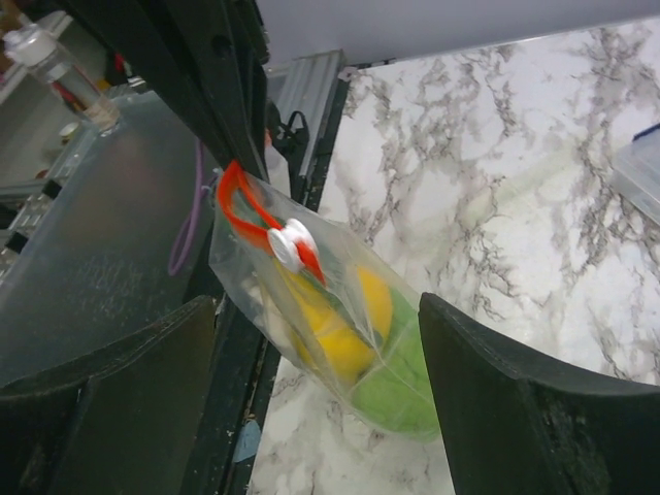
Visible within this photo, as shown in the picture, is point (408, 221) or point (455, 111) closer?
point (408, 221)

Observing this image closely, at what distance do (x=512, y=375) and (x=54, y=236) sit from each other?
30.95 inches

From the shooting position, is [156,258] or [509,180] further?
[156,258]

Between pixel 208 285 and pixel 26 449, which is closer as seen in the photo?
pixel 26 449

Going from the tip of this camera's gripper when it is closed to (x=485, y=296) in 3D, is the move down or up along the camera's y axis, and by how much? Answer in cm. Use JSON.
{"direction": "down", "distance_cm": 2.5}

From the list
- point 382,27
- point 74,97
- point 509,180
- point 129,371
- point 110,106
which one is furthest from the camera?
point 110,106

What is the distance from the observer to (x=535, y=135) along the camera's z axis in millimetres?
467

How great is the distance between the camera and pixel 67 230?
673 mm

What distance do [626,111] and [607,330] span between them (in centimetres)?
26.4

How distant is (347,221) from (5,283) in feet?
1.902

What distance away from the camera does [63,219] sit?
2.280 ft

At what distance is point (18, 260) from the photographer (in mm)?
675

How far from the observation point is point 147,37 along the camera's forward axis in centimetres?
15.5

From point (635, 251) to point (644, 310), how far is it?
59 mm

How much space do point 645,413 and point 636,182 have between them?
1.324 ft

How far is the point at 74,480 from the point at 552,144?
0.508 meters

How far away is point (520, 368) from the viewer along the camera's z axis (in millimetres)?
78

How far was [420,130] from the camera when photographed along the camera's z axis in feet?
1.748

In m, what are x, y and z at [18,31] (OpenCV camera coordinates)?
(-0.515, -0.357, 0.656)

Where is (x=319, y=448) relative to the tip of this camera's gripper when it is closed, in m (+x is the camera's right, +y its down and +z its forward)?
(-0.006, 0.159, 0.214)

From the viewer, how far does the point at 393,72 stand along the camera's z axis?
616 mm

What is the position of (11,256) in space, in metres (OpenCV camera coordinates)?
(-0.548, 0.011, 0.683)

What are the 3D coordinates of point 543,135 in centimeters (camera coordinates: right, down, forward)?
(24.4, -13.2, 46.3)

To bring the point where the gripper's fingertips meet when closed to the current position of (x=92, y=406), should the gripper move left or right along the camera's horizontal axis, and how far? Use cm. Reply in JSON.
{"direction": "left", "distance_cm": 3.7}

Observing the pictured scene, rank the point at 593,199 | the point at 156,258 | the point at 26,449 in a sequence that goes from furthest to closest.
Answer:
1. the point at 156,258
2. the point at 593,199
3. the point at 26,449

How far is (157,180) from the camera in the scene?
26.06 inches

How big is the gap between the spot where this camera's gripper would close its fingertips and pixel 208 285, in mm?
386
